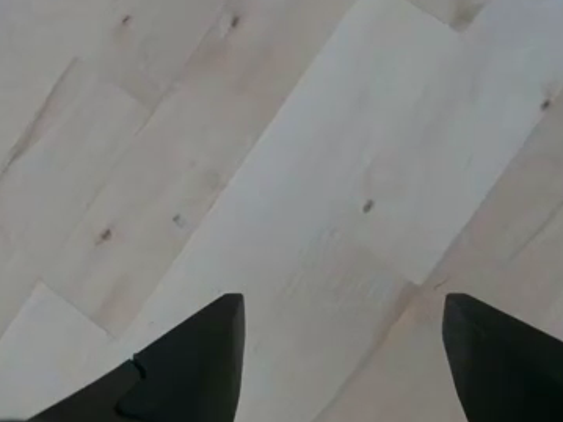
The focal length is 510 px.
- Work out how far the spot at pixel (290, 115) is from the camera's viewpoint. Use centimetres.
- 22.4 cm.
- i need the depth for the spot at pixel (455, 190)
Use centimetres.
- 21.1 cm.
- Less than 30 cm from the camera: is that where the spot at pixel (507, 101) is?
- Yes.
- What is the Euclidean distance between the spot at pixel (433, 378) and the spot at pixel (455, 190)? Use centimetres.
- 8.0 cm.
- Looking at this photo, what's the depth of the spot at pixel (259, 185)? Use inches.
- 8.8 in.
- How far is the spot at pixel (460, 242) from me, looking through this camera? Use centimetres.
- 21.0 cm.
